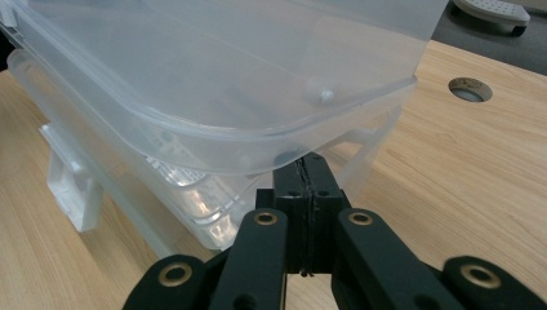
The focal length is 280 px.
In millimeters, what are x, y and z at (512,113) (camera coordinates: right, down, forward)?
(277, -48, 321)

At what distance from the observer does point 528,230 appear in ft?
0.772

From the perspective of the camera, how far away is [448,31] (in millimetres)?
1517

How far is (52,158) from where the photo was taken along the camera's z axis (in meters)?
0.223

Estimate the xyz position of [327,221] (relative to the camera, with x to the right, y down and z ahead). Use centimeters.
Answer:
(1.6, 2.0, 8.2)

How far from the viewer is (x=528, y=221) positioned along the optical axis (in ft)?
0.788

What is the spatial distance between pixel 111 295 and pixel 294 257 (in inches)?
8.24

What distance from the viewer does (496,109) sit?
0.327m

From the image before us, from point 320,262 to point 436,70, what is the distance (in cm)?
39.1

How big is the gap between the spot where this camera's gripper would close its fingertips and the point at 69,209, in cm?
19.9

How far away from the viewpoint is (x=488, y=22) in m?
1.547

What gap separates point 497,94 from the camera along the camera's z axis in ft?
1.124

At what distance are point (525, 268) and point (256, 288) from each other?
267mm

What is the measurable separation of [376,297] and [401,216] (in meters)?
0.222

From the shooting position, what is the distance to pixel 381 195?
0.265 meters

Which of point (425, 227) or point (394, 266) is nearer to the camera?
point (394, 266)

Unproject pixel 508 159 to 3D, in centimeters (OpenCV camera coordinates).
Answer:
(23.9, 0.5, 28.2)

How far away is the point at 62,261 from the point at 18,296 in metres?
0.034

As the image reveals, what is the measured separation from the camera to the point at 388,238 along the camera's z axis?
6.5 centimetres

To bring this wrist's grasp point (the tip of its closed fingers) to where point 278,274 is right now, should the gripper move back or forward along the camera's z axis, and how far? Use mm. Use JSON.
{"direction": "back", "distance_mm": 58}

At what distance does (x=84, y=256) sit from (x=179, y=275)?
0.242 meters

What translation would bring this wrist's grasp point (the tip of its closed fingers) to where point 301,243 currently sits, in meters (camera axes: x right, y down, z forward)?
(0.000, 0.020, -0.029)

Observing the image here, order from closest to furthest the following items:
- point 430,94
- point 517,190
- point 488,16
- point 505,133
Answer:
point 517,190 → point 505,133 → point 430,94 → point 488,16

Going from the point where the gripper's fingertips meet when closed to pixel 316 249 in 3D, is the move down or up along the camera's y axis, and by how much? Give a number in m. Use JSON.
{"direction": "down", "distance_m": 0.021}

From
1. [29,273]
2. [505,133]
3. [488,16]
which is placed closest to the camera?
[29,273]

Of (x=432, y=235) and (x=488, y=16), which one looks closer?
(x=432, y=235)

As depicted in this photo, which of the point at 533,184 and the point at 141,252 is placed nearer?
the point at 141,252
